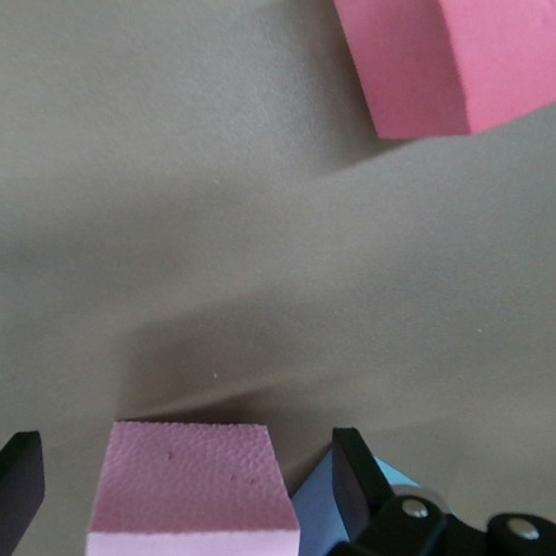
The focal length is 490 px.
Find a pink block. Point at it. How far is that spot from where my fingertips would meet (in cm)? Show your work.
Where the fingertips would meet: pixel (188, 438), depth ≈ 16.4 cm
Pink block: pixel (187, 493), depth ≈ 15.5 cm
Forward = object depth − fingertip depth = 15.5 − 16.4 = -0.9 cm
Right of the fingertips ≈ 0.0 cm
Down from the fingertips ≈ 1.4 cm
Total distance = √(forward² + right² + down²) = √((-0.9)² + 0.0² + 1.4²) = 1.7 cm
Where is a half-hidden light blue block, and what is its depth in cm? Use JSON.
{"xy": [314, 505], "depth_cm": 18.7}
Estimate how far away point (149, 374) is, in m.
0.188
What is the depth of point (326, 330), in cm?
18.8
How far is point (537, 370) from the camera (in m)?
0.198
